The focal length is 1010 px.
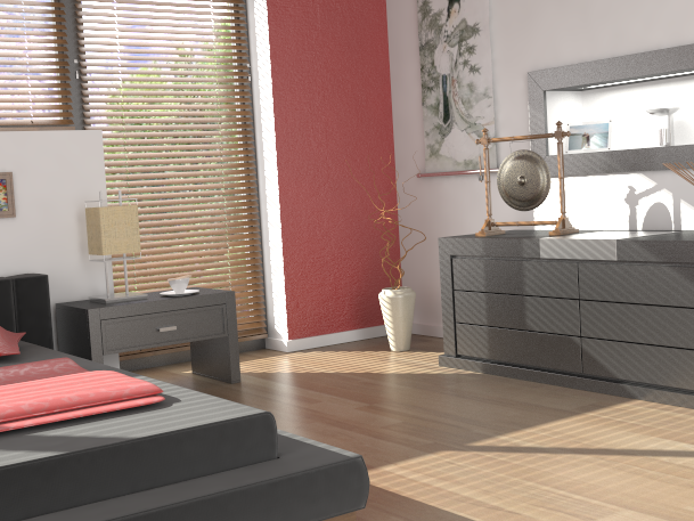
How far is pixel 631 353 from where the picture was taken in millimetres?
3860

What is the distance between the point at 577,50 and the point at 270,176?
68.8 inches

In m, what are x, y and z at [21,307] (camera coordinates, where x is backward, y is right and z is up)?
(-4.33, -1.39, -0.20)

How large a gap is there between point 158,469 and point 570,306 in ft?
7.14

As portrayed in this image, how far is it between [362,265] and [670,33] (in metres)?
2.19

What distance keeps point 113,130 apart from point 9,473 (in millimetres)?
3044

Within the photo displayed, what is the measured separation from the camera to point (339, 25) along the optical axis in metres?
5.58

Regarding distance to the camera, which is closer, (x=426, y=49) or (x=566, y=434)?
(x=566, y=434)

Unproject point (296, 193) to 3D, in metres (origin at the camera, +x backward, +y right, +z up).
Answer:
(-5.45, -0.27, 0.36)

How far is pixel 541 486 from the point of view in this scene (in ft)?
9.34

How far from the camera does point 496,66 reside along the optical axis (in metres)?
5.10

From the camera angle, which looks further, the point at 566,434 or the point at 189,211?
the point at 189,211

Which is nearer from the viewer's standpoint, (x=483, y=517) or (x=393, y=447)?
(x=483, y=517)

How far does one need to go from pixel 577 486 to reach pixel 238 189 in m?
3.08

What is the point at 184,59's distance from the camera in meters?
5.24

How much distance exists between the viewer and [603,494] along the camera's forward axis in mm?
2743

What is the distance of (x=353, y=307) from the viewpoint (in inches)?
224

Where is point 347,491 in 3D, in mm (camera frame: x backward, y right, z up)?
(-2544, 0, -581)

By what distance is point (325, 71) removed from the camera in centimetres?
554

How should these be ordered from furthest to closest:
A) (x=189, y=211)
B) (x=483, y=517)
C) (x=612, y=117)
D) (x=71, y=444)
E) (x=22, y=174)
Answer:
(x=189, y=211) → (x=612, y=117) → (x=22, y=174) → (x=483, y=517) → (x=71, y=444)

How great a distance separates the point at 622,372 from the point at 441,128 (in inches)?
79.1

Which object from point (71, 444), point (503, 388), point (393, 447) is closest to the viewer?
point (71, 444)

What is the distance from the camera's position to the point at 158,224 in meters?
5.18
